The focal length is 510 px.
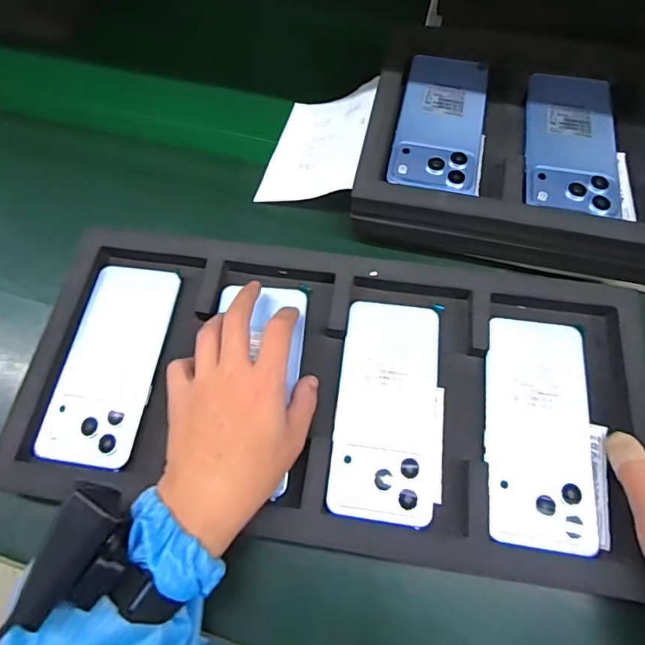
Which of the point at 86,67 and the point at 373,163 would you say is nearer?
the point at 373,163

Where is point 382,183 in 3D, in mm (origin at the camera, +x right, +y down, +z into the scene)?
(49, -115, 399)

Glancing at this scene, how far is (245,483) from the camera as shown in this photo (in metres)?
0.34

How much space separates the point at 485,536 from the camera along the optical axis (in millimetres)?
367

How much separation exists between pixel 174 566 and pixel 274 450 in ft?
0.27

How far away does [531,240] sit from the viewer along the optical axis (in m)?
0.41

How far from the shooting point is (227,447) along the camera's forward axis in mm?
337

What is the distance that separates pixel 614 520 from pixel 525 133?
30.5cm

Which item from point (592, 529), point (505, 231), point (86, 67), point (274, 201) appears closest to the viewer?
point (592, 529)

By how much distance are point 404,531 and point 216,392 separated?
16.2 cm

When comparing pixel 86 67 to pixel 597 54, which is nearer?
pixel 597 54

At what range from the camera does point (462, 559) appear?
1.206ft

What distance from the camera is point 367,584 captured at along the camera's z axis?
0.39 meters

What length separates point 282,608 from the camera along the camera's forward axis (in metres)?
0.39

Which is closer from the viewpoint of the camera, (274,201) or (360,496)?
(360,496)

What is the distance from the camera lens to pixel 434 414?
408mm

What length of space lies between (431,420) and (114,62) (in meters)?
0.55

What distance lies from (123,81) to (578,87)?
518mm

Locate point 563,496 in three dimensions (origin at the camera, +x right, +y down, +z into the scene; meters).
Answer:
(0.169, 0.117, 0.377)

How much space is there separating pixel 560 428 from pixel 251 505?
0.23 meters

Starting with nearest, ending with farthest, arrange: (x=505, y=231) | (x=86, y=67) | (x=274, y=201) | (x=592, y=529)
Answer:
(x=592, y=529), (x=505, y=231), (x=274, y=201), (x=86, y=67)

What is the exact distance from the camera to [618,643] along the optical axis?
364mm

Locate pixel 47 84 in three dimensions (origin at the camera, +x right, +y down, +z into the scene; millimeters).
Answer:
(-329, -287, 572)
